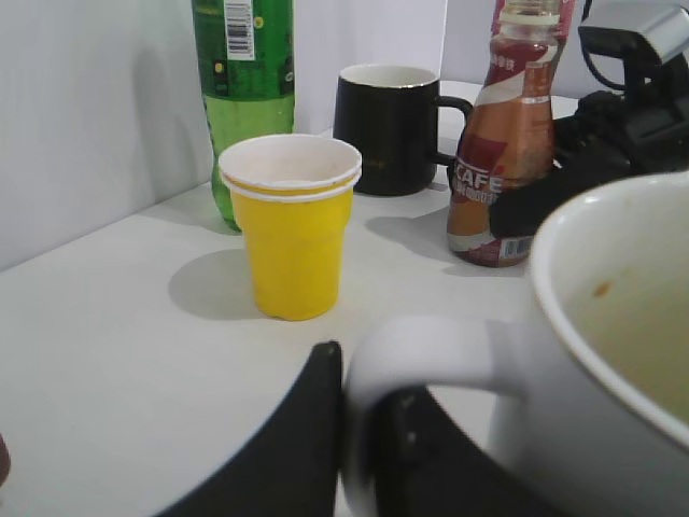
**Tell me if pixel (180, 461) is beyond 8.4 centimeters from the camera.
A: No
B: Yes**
B: Yes

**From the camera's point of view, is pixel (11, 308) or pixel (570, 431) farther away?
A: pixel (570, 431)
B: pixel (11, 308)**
B: pixel (11, 308)

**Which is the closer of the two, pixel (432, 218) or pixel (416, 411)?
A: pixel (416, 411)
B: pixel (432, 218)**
A: pixel (416, 411)

